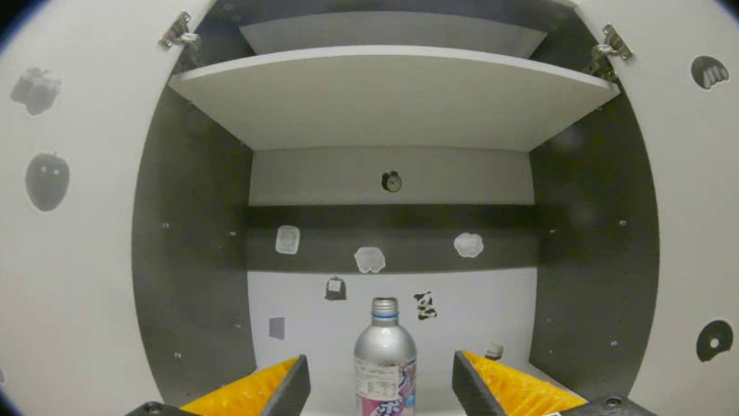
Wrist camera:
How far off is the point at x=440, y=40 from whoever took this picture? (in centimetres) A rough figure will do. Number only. 38
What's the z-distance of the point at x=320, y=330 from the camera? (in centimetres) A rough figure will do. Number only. 41
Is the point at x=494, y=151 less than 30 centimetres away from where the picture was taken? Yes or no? No
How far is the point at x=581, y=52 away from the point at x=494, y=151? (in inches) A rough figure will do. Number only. 10
